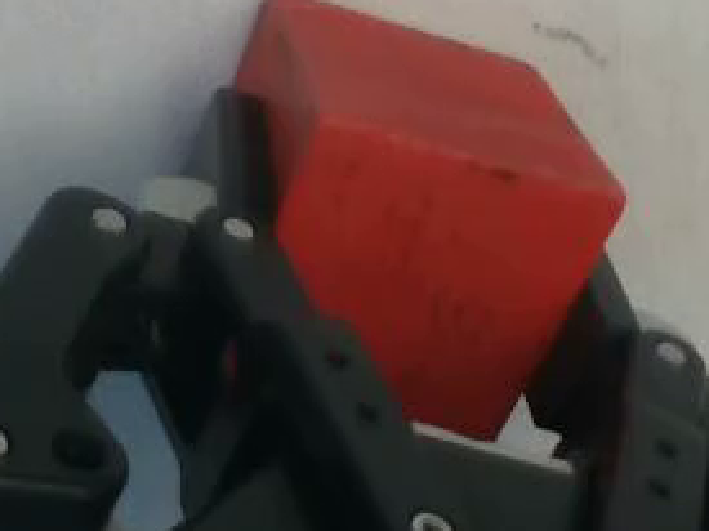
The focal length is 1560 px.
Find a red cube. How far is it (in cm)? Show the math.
Position in the image: (429, 212)
Edges: (268, 142), (575, 295)
Span in pixels = √((575 − 268)² + (295 − 142)²) = 343 px
True span ≈ 4.9 cm
Depth = focal length × true span / span in pixels = 1560 × 4.9 / 343 = 22.3 cm
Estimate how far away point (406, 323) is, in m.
0.225
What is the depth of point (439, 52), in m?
0.256
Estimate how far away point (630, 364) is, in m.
0.191
